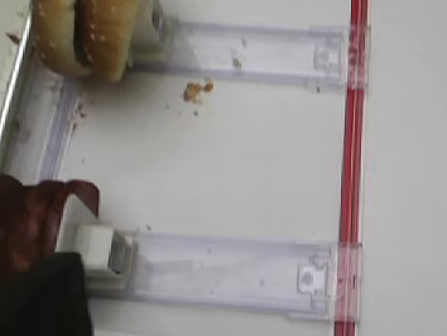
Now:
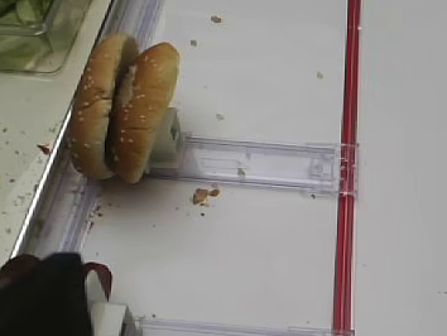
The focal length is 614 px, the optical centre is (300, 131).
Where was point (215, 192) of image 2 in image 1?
[208, 87]
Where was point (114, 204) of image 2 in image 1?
[97, 102]
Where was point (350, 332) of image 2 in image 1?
[357, 245]
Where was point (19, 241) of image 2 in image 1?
out of view
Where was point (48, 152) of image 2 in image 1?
[18, 41]
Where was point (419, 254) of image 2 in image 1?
[436, 156]
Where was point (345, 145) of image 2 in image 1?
[354, 28]
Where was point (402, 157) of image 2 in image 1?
[421, 41]
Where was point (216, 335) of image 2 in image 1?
[215, 248]
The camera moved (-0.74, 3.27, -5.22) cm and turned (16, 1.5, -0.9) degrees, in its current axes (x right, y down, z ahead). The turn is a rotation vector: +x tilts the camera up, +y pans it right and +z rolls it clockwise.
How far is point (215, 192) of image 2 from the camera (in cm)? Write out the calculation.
Same point in image 1: (208, 87)
Lens distortion: small
With the camera's turn undone = (208, 87) rotated by (-16, -1.5, 0.9) degrees = (189, 259)
Disparity in y = 259 - 192 = 67 px
Pixels from centre = 259 - 131 = 128 px
Depth = (focal length * move down - pixels from centre * move ahead) / disparity = (614 * 3.27 - 128 * (-5.22)) / 67 = (2007.78 - (-668.16)) / 67 = 2675.94 / 67 = 39.9 cm
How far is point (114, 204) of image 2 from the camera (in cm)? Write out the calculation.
Same point in image 1: (97, 102)
Lens distortion: small
With the camera's turn undone = (97, 102) rotated by (-16, -1.5, 0.9) degrees = (73, 273)
Disparity in y = 273 - 204 = 69 px
Pixels from centre = 273 - 131 = 142 px
Depth = (focal length * move down - pixels from centre * move ahead) / disparity = (614 * 3.27 - 142 * (-5.22)) / 69 = (2007.78 - (-741.24)) / 69 = 2749.02 / 69 = 39.8 cm
